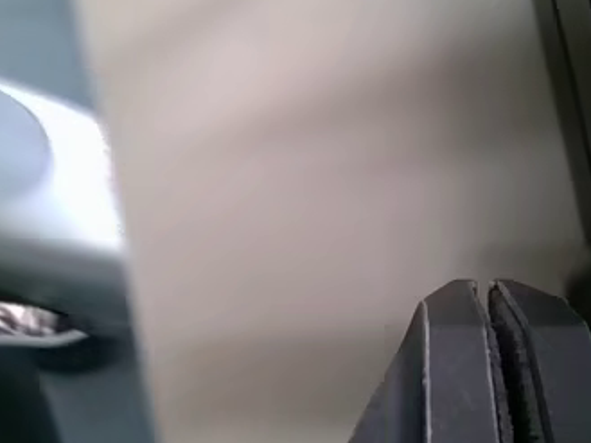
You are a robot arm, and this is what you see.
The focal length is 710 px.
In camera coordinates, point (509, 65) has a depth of 11.8 centimetres.
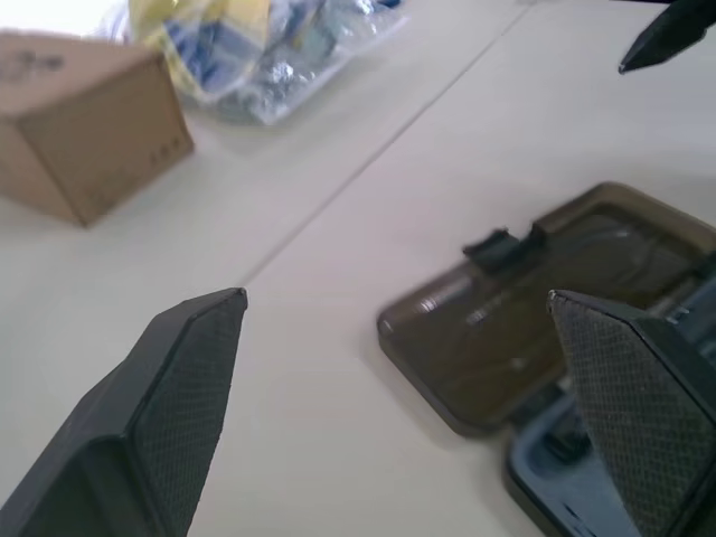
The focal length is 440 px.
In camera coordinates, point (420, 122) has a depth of 39.3 centimetres.
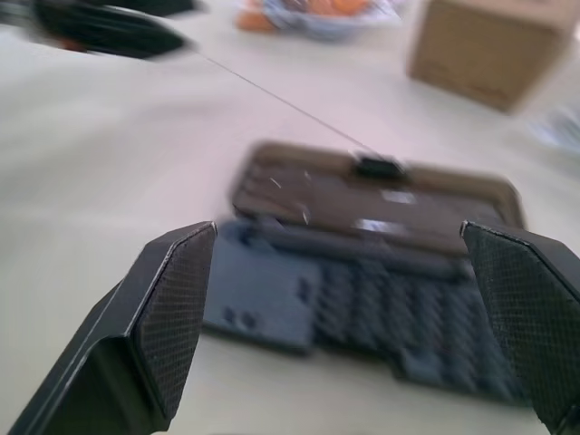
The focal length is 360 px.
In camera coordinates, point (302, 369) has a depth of 19.4 centimetres.
